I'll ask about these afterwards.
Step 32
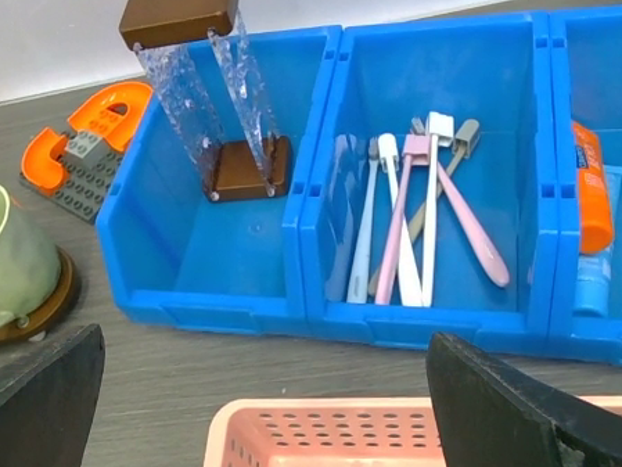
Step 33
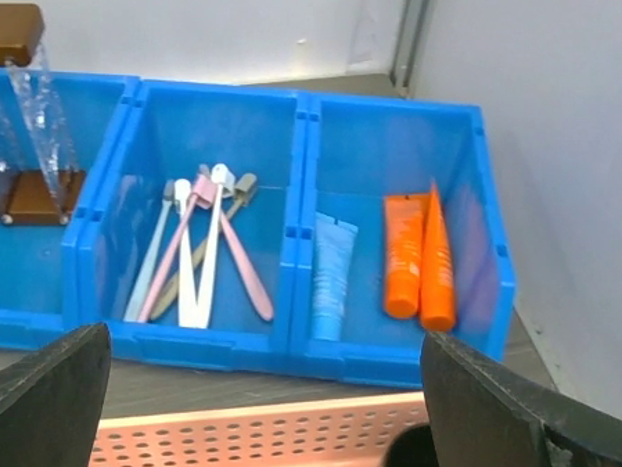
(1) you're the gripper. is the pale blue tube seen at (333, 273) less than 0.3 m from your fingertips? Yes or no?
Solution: No
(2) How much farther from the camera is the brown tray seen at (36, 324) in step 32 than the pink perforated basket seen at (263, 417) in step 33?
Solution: 0.128 m
